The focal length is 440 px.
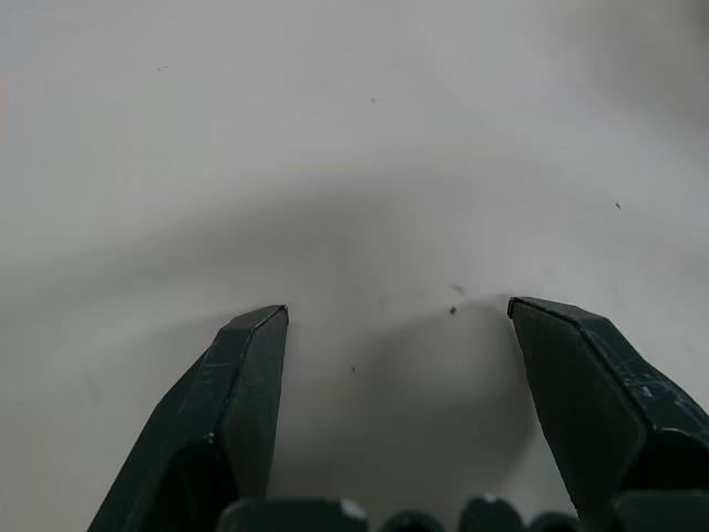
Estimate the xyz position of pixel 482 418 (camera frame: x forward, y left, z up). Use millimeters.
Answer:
(95, -28, -33)

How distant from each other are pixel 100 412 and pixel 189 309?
0.094 ft

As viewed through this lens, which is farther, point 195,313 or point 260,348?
point 195,313

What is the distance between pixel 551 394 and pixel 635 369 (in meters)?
0.019

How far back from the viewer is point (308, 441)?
93 millimetres

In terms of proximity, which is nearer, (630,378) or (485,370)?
(630,378)

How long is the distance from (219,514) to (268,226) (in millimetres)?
72

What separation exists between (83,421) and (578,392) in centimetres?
9.9

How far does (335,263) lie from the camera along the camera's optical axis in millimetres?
113

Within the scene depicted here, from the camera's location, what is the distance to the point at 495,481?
8.9cm

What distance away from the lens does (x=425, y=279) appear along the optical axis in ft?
0.364

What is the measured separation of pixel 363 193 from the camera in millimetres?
123

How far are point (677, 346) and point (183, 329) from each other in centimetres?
11.8

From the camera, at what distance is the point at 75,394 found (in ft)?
0.312

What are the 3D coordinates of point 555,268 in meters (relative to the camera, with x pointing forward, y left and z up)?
(0.113, -0.052, 0.000)

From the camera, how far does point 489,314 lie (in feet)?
0.351

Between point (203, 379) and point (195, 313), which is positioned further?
point (195, 313)

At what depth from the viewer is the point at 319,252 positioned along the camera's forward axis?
0.114 metres

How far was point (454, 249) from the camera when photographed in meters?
0.115

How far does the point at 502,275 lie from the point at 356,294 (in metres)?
0.038

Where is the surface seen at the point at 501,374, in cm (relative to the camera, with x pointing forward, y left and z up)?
(10.0, -3.4, -2.4)
